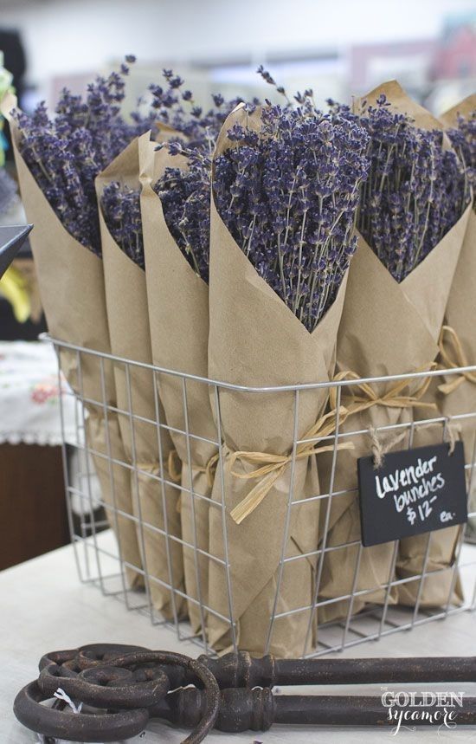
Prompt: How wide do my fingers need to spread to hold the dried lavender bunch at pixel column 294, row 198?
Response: It measures about 10.0 cm.

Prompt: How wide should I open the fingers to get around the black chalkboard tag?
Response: My estimate is 9.3 cm.

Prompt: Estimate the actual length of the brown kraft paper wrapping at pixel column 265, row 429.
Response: Probably 40.6 cm.

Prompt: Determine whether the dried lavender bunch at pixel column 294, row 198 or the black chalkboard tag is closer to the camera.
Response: It looks like the dried lavender bunch is nearer.

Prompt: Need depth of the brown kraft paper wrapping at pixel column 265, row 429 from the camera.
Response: That's 89.2 cm.

